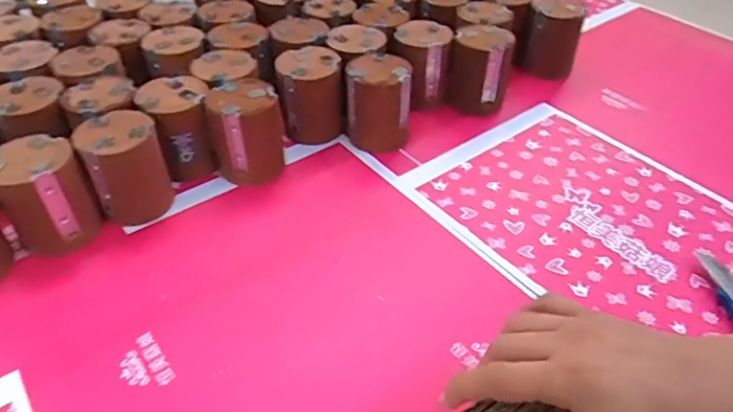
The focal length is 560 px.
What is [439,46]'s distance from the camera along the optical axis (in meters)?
0.704

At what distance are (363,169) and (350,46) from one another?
6.27 inches

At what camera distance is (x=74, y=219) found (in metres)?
0.558

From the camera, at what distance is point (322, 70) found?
25.69 inches

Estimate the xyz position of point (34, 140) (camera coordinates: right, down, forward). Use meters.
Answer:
(-0.329, -0.065, 0.551)

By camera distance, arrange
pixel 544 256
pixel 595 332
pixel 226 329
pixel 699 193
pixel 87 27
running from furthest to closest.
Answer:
pixel 87 27, pixel 699 193, pixel 544 256, pixel 226 329, pixel 595 332

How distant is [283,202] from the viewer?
2.109 ft

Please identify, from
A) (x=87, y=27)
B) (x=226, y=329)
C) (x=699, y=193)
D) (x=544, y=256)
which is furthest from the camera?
(x=87, y=27)

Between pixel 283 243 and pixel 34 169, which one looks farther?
pixel 283 243

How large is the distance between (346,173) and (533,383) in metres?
0.404

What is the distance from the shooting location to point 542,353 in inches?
12.87

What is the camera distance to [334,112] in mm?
690

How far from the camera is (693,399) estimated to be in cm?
28.6

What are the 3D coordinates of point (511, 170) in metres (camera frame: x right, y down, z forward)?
(0.175, -0.044, 0.671)

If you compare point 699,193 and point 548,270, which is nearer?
point 548,270

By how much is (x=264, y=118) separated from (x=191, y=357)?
25.8 cm

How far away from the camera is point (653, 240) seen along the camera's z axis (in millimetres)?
586

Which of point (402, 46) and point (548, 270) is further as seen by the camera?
point (402, 46)

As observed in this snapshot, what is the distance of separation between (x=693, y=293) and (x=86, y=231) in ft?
1.989

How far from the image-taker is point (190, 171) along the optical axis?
67.1 centimetres

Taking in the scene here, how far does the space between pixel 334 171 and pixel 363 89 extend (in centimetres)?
10.6

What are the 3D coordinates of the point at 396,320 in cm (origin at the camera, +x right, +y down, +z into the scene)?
(2.8, 10.7, 51.9)

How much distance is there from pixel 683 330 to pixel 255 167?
46.7cm
